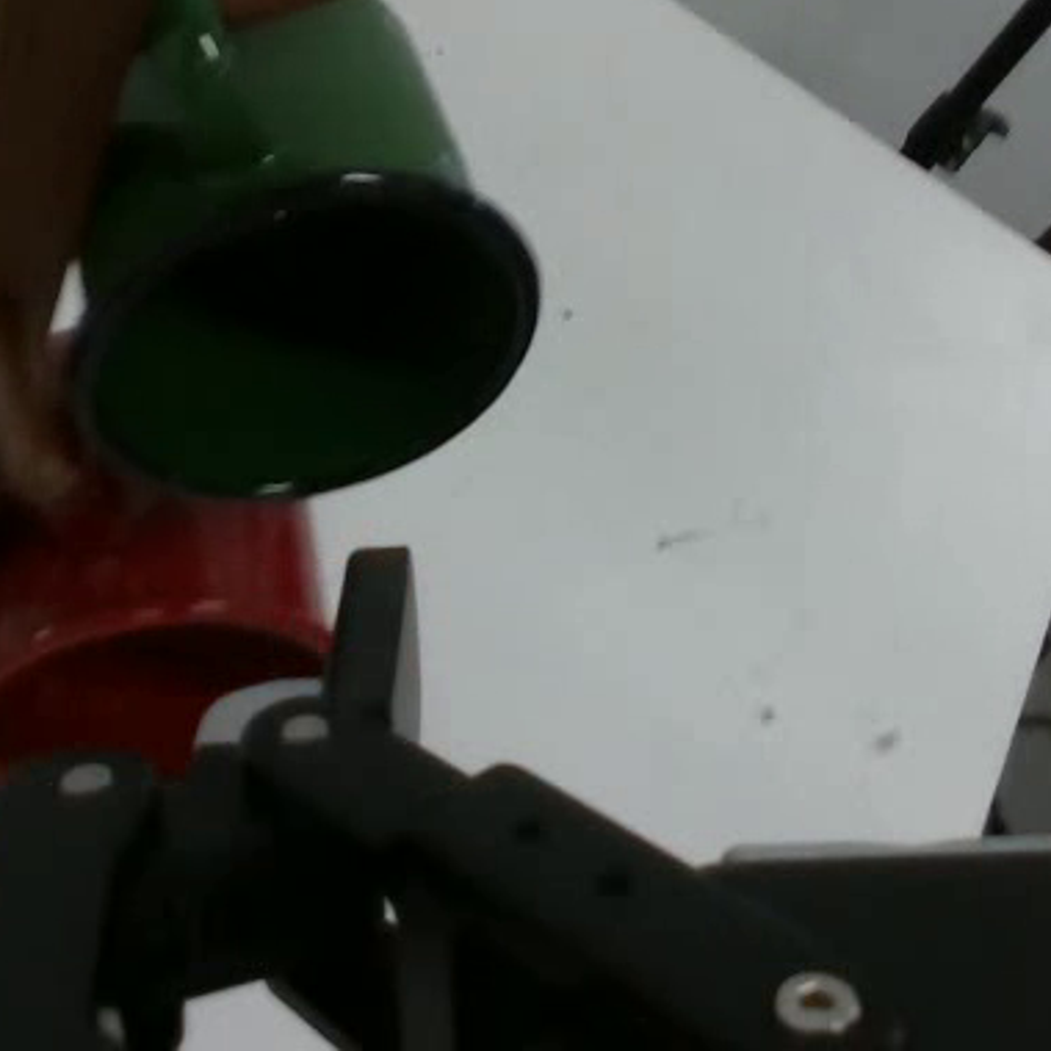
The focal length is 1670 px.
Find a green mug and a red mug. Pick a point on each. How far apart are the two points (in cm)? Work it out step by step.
Green mug: pixel (313, 305), depth ≈ 35.0 cm
Red mug: pixel (128, 609), depth ≈ 36.8 cm
Gap in the image plane ≈ 7.9 cm
Depth gap = 36.8 - 35.0 = 1.8 cm
Total distance = √(gap in the image plane² + depth gap²) = √(7.9² + 1.8²) = 8.1 cm
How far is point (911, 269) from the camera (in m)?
0.725
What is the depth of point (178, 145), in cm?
28.7
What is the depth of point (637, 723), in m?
0.550
